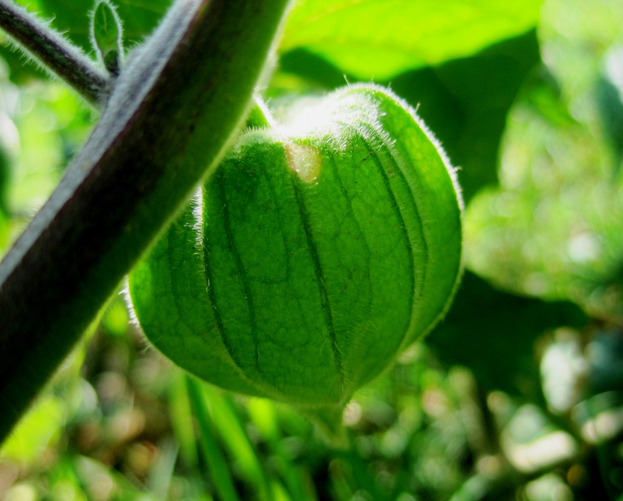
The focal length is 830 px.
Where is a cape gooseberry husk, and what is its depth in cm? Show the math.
Position in the image: (309, 255)
Opposite edges: (184, 368), (433, 141)
Size in pixels = √((433 - 184)² + (368 - 141)²) = 337 px
Physical size ≈ 3.2 cm
Depth = focal length · physical size / size in pixels = 830 · 3.2 / 337 = 7.9 cm
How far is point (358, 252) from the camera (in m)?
0.08
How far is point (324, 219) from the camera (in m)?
0.08
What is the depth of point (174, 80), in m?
0.06
